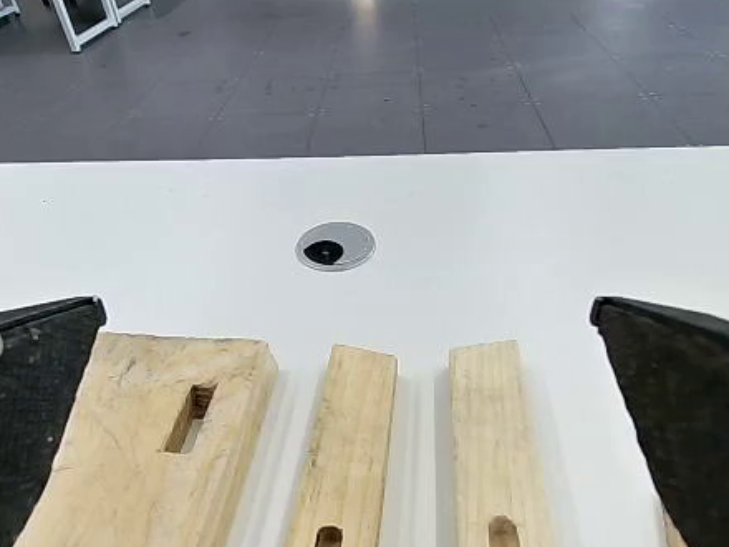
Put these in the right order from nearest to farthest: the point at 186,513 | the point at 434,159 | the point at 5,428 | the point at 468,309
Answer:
the point at 5,428
the point at 186,513
the point at 468,309
the point at 434,159

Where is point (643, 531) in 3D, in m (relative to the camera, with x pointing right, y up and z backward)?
(0.114, -0.105, -0.207)

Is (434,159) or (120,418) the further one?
(434,159)

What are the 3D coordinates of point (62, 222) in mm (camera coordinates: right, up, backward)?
(-250, 42, -413)

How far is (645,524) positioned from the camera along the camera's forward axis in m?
0.209

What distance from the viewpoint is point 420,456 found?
23.4 cm

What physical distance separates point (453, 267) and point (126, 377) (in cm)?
20.9

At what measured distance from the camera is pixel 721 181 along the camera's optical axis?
39.6 centimetres

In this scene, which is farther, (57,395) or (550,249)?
(550,249)

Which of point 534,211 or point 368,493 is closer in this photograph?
point 368,493

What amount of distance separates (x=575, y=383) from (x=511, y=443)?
2.80 inches

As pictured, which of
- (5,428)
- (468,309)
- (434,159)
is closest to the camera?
(5,428)

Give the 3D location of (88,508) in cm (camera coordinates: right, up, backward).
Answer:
(-11.2, -9.5, -20.1)

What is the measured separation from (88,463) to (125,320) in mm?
123

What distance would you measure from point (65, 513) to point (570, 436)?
0.224 meters

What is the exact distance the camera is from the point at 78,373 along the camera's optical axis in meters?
0.089

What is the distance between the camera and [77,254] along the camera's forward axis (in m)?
0.379

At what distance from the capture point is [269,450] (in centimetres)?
24.4

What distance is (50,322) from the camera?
8.2 centimetres

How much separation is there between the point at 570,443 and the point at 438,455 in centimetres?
6.3

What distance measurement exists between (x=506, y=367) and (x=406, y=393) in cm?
5.4

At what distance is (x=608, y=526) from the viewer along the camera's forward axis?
0.685ft

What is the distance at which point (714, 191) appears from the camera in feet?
1.270
